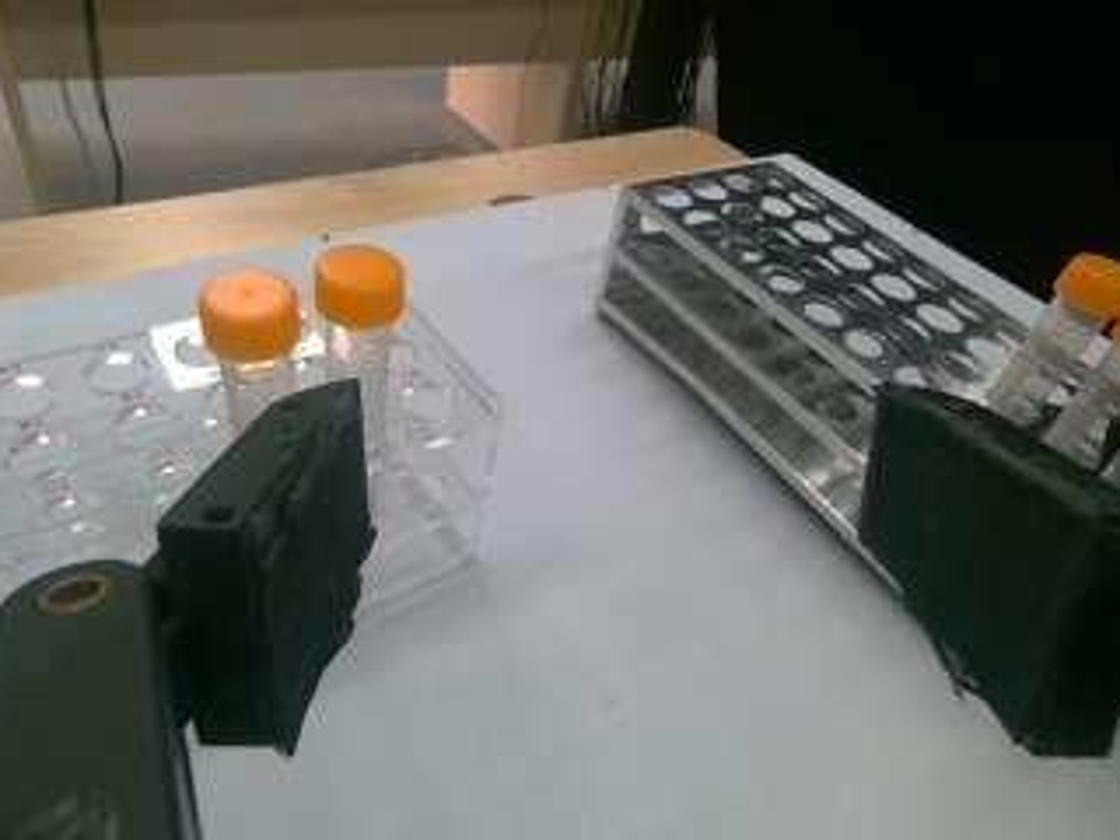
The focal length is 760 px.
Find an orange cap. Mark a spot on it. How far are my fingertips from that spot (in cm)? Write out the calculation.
Where the fingertips would meet: at (606, 434), depth ≈ 11.2 cm
Orange cap: at (246, 299), depth ≈ 16.2 cm
Forward = object depth - fingertip depth = 16.2 - 11.2 = 5.0 cm
Right of the fingertips ≈ -7.2 cm
Down from the fingertips ≈ -2.8 cm
Total distance = √(forward² + right² + down²) = √(5.0² + (-7.2)² + (-2.8)²) = 9.2 cm
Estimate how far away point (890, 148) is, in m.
1.17
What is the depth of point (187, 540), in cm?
6.5
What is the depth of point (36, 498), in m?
0.17
